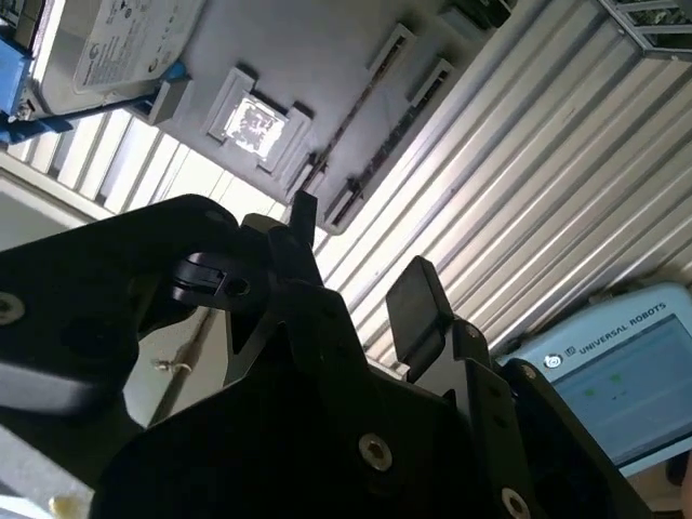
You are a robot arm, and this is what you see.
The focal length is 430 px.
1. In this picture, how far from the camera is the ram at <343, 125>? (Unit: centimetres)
Looks like 31.9 centimetres.
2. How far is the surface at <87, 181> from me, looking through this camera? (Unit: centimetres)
I'd say 35.2 centimetres.
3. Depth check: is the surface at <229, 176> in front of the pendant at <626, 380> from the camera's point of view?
yes
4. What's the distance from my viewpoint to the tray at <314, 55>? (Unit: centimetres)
Maybe 29.8 centimetres.
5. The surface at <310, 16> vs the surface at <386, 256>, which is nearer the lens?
The surface at <310, 16> is the nearer one.
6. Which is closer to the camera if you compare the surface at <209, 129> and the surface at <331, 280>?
Looks like the surface at <209, 129>.
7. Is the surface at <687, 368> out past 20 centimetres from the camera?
yes
